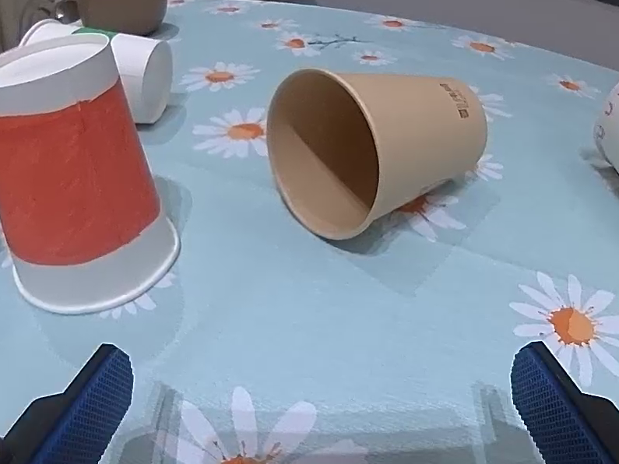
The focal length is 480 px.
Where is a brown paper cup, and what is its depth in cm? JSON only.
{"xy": [357, 145], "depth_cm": 24.0}
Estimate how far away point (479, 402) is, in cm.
14.2
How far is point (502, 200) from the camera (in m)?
0.23
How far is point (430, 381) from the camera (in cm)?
15.0
